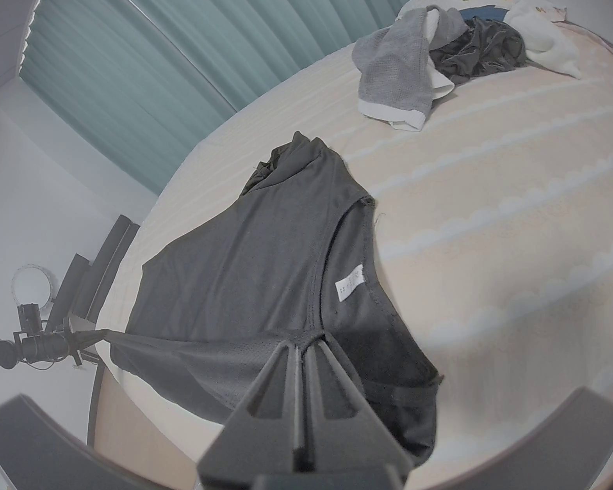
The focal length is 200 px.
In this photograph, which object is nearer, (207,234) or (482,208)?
(482,208)

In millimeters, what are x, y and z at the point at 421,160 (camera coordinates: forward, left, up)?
(202, -131, 94)

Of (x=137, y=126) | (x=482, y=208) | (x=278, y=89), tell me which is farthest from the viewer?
(x=137, y=126)

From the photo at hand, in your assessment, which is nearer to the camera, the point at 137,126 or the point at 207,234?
the point at 207,234

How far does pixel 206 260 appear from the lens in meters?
0.32

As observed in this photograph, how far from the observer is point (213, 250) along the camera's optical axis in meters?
0.32

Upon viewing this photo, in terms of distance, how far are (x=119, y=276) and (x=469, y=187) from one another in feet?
3.75

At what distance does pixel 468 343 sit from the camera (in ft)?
0.35

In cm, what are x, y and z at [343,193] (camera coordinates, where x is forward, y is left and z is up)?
(21.7, -4.1, 5.6)

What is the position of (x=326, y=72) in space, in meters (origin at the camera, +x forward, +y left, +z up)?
(0.593, -0.083, 0.627)

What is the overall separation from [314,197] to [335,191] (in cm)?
3.9

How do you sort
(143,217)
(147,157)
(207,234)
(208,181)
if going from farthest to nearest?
(143,217) → (147,157) → (208,181) → (207,234)

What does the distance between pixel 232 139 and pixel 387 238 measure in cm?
77.4

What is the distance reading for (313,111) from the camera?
0.43 metres

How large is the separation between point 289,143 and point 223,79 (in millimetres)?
1354

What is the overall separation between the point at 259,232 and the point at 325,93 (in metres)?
0.45

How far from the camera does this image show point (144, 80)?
3.305 ft

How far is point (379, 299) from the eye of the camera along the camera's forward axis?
0.501 feet

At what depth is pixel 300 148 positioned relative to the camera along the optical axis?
311 mm

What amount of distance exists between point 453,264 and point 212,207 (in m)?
0.46

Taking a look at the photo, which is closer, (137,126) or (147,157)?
(137,126)

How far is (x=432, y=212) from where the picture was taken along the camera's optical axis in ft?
0.55

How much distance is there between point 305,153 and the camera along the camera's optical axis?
29.7 centimetres
